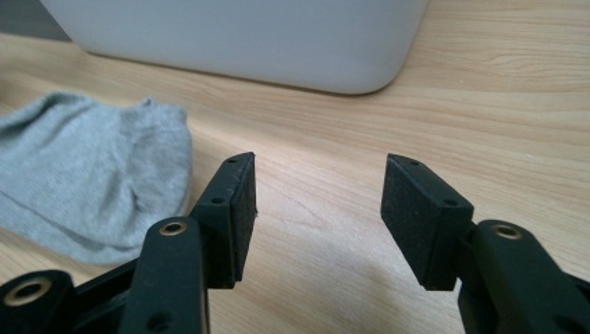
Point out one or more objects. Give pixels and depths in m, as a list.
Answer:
- sock (84, 177): 0.153 m

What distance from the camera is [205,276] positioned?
0.204 ft

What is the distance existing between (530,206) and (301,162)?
0.10 meters

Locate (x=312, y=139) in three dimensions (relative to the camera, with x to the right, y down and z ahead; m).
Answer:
(0.010, -0.015, 0.170)

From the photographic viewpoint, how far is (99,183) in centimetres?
14.9

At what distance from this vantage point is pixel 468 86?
18.0 cm

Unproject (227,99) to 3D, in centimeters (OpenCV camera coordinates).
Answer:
(-4.5, -4.5, 20.4)

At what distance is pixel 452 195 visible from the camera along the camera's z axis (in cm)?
7.4

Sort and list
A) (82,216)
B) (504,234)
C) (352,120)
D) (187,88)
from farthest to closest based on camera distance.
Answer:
(187,88) → (352,120) → (82,216) → (504,234)

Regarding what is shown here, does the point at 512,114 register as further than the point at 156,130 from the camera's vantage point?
Yes

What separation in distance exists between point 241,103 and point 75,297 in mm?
155

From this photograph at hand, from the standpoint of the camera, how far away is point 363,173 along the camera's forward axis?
151mm

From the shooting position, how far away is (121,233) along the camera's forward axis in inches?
5.28

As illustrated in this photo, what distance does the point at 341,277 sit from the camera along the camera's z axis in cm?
12.1

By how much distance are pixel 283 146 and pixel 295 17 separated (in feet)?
0.22

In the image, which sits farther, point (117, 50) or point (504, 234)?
point (117, 50)

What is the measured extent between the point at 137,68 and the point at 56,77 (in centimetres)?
7.6

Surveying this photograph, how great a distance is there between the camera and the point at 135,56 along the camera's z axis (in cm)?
24.5
